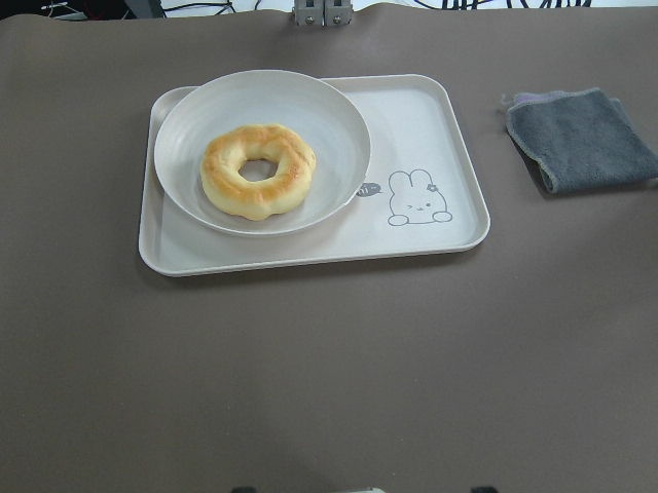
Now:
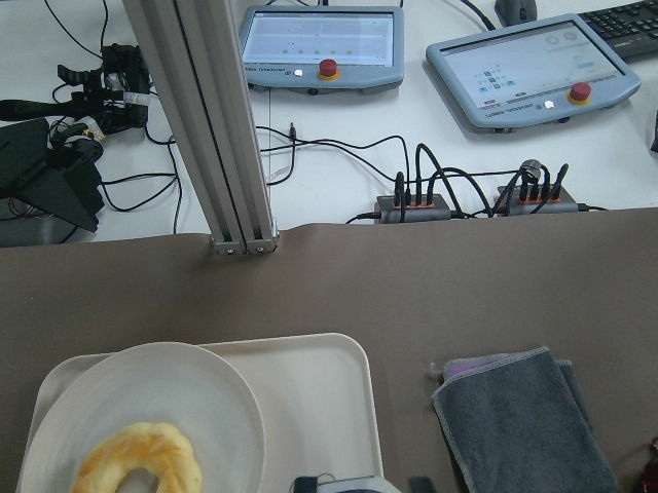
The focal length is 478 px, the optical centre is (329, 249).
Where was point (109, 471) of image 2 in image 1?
[234, 149]
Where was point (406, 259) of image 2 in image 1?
[469, 33]
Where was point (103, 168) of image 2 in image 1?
out of view
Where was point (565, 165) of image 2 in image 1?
out of view
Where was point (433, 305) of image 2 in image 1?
[496, 64]
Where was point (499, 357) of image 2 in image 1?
[560, 92]
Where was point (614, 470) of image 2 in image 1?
out of view
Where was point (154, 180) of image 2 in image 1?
[208, 7]
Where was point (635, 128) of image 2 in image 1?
out of view
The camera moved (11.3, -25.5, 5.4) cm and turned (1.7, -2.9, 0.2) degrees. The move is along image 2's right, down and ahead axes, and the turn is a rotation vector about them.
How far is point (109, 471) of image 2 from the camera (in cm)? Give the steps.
Same point in image 1: (234, 149)
Lens distortion: small
Corrected for the turn = (234, 149) rotated by (-1.7, 2.9, -0.2) degrees = (259, 165)
Shift in y = 165 - 471 = -306 px
Pixels from centre = 165 - 249 = -84 px
Depth = (focal length * move down - pixels from centre * move ahead) / shift = (478 * (-25.5) - (-84) * 5.4) / (-306) = (-12189 - (-453.6)) / (-306) = -11735.4 / (-306) = 38.4 cm
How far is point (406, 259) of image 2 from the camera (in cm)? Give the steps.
Same point in image 1: (469, 33)
Lens distortion: small
Corrected for the turn = (469, 33) rotated by (-1.7, 2.9, -0.2) degrees = (493, 46)
Shift in y = 46 - 259 = -213 px
Pixels from centre = 46 - 249 = -203 px
Depth = (focal length * move down - pixels from centre * move ahead) / shift = (478 * (-25.5) - (-203) * 5.4) / (-213) = (-12189 - (-1096.2)) / (-213) = -11092.8 / (-213) = 52.1 cm
